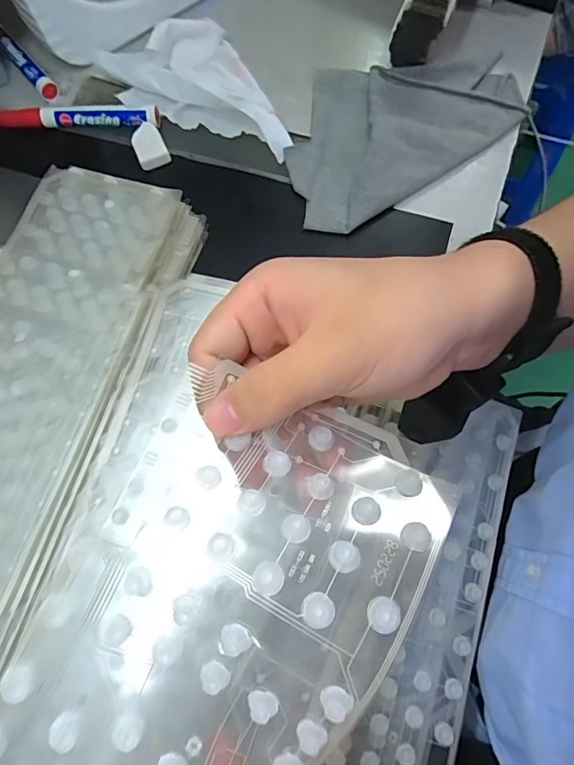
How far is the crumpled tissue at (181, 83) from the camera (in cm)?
38.0
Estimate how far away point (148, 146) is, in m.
0.362
